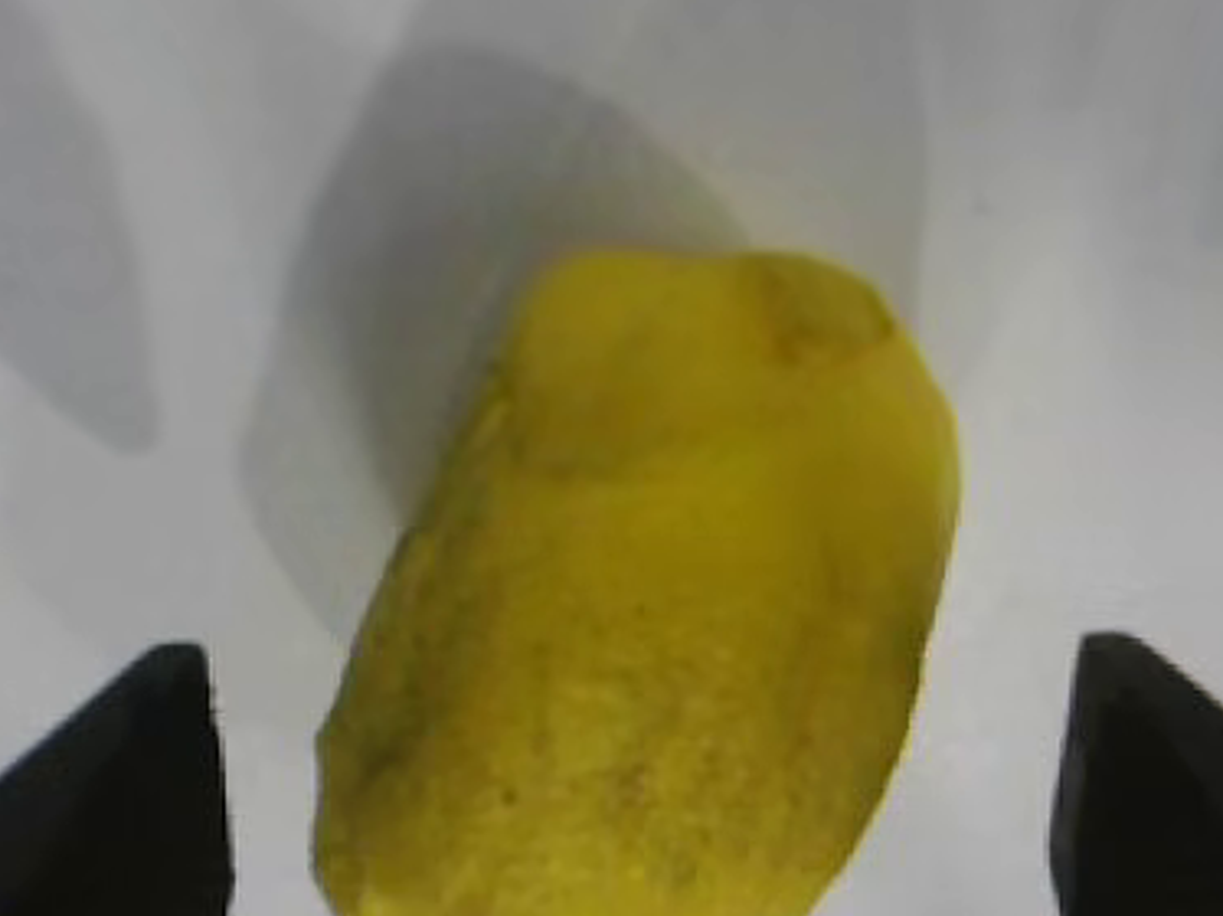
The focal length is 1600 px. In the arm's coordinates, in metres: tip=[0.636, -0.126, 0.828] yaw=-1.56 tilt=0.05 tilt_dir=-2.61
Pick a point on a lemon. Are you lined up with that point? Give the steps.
Lemon: at (642, 646)
Going straight down, the gripper lands at: (635, 750)
Offset right in the picture: about 0.000 m
Offset up in the picture: about 0.010 m
Picture right, in the arm's axes = (cos(yaw), sin(yaw)) = (cos(-1.56), sin(-1.56)) = (0.011, -1.000)
Picture up, in the arm's axes = (-sin(yaw), cos(yaw)) = (1.000, 0.011)
Move = offset right * picture right + offset up * picture up = 0.000 * (0.011, -1.000) + 0.010 * (1.000, 0.011) = (0.010, 0.000) m
Goal = tip + move = (0.636, -0.126) + (0.010, 0.000) = (0.646, -0.126) m
Length of the move = sqrt(0.010^2 + 0.000^2) = 0.010 m
Lined up (within 0.02 m)? 0.010 < 0.02, so yes
